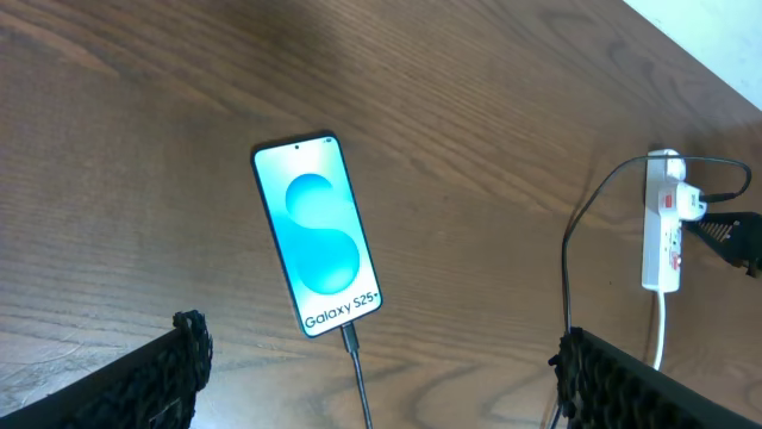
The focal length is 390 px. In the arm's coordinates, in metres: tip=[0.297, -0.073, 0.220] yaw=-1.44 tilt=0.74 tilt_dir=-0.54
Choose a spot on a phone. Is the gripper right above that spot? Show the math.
Phone: at (298, 162)
Spot straight below the gripper: (234, 284)
Error right in the image ~ 0.042 m
Error up in the image ~ 0.096 m
Image right, in the arm's axes = (cos(yaw), sin(yaw)) = (cos(-1.44), sin(-1.44)) = (0.130, -0.991)
Image up, in the arm's axes = (-sin(yaw), cos(yaw)) = (0.991, 0.130)
Move = error right * image right + error up * image up = 0.042 * (0.130, -0.991) + 0.096 * (0.991, 0.130) = (0.101, -0.029) m
Goal = tip + move = (0.297, -0.073) + (0.101, -0.029) = (0.398, -0.102) m
Distance to move = sqrt(0.101**2 + (-0.029)**2) = 0.105 m
Lined up (within 0.02 m)? 0.105 >= 0.02, so no
